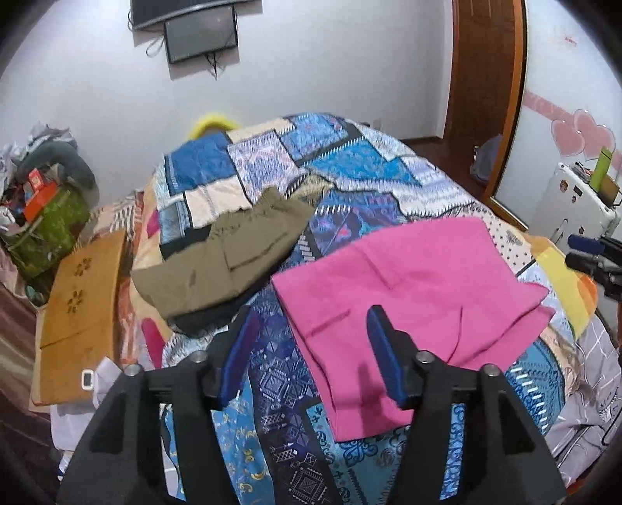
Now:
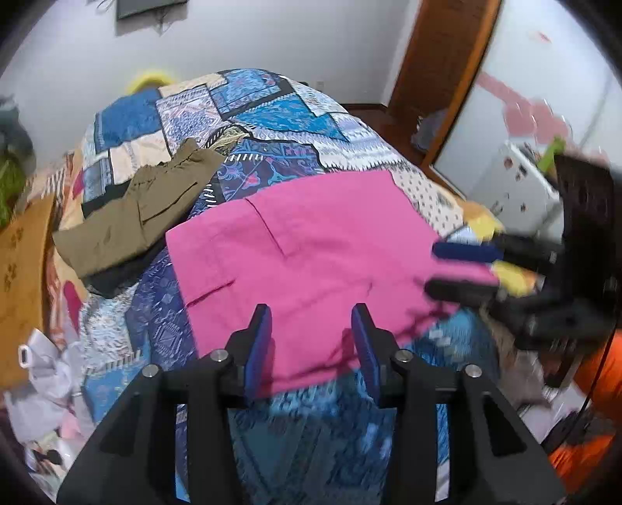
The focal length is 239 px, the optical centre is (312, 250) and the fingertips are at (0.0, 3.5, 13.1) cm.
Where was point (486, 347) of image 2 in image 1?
[555, 378]
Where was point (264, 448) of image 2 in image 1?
[372, 478]
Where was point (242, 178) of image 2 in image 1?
[334, 230]
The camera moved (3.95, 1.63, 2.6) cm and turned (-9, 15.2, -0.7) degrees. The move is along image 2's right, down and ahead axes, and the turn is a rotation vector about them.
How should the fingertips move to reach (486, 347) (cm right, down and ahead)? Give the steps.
In image 1: (555, 378)
Lens distortion: too large to triangulate
Estimated depth ≈ 16.8 cm
Right of the camera ≈ 16.6 cm
Down from the camera ≈ 9.3 cm
From the fingertips = (right, down, depth) - fingertips = (16.6, 9.3, 16.8) - (0.0, 3.5, 13.1) = (16.6, 5.8, 3.7) cm
Would the fingertips close on that exact spot? no
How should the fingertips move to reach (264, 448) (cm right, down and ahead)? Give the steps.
In image 1: (372, 478)
Lens distortion: too large to triangulate
Estimated depth ≈ 11.5 cm
Right of the camera ≈ -3.1 cm
Down from the camera ≈ 13.2 cm
From the fingertips = (right, down, depth) - fingertips = (-3.1, 13.2, 11.5) - (0.0, 3.5, 13.1) = (-3.1, 9.7, -1.6) cm
Would the fingertips close on that exact spot? no
